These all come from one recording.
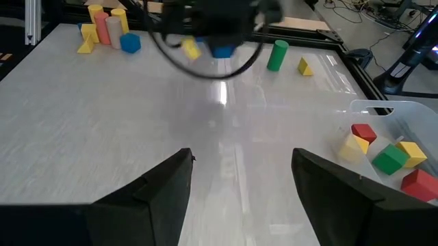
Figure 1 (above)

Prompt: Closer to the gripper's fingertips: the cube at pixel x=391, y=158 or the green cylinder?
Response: the cube

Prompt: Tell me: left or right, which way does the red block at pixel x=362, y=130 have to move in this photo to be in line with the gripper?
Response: left

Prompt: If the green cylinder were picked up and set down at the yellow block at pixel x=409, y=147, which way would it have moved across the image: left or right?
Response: right

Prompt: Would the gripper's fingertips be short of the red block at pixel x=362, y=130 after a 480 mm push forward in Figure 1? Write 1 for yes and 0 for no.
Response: 0

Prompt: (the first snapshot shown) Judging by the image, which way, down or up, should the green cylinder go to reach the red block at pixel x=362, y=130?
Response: down

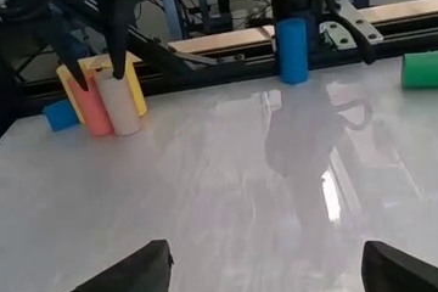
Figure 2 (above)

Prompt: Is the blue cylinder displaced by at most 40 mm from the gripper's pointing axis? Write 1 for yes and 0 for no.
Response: 0

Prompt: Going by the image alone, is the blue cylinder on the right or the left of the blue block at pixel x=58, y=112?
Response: right

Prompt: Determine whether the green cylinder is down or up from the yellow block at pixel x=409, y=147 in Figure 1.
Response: up

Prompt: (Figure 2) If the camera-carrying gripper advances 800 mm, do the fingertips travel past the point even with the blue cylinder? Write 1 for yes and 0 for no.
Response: 1

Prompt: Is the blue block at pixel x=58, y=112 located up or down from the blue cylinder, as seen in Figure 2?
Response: down

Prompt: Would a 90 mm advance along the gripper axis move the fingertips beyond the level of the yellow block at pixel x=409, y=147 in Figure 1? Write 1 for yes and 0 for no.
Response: 0

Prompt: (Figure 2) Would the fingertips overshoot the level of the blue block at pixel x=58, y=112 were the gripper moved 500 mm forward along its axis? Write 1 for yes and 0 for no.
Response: 1

